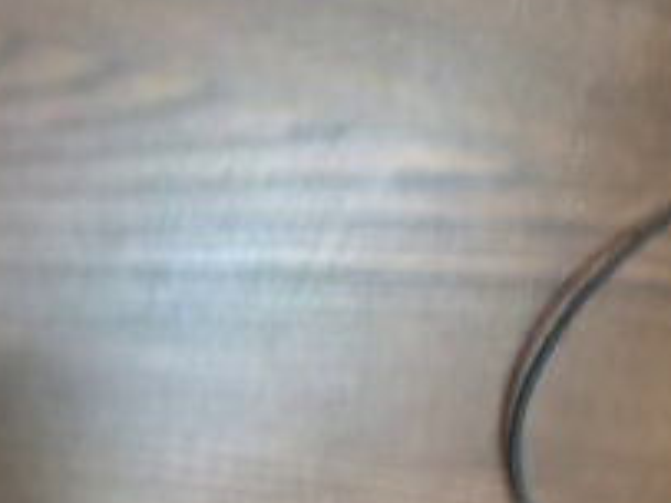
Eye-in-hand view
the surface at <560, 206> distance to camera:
0.42 m.
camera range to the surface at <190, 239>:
0.39 m.
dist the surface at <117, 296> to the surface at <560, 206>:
0.17 m.
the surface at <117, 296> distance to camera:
0.38 m.
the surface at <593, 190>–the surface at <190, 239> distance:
0.16 m.
